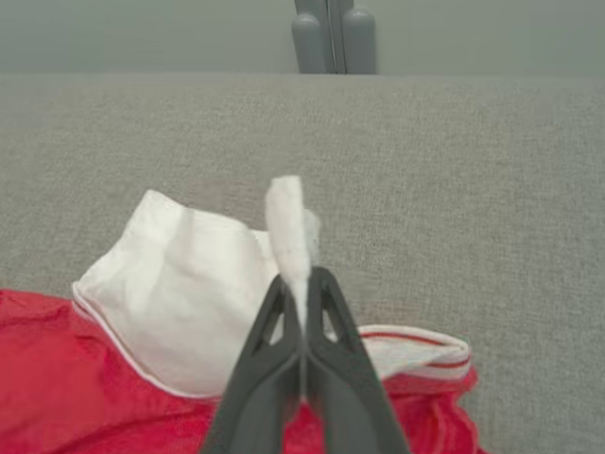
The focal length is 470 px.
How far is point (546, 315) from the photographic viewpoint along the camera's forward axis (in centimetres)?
20.6

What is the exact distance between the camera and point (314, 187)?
26.4 cm

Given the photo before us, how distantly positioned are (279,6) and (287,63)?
0.084 metres

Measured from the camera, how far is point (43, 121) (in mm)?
339

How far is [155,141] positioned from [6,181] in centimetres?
10.2

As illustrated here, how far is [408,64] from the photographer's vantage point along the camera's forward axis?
62.9 cm

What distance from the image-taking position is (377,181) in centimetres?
26.2

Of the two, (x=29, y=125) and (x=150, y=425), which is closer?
(x=150, y=425)

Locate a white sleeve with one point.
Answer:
(191, 302)

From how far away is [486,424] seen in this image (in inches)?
7.18

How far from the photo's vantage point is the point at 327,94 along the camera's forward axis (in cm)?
32.1

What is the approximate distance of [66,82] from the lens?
37.2 centimetres

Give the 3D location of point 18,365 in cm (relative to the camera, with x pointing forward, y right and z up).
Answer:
(21.0, -13.5, -6.6)

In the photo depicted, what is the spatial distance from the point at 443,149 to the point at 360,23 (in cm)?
38.1

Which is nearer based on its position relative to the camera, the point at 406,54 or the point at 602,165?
the point at 602,165

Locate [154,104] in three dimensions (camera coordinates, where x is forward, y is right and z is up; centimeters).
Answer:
(33.6, -10.8, 8.9)

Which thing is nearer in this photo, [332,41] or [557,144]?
[557,144]

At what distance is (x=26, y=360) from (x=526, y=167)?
0.275 metres
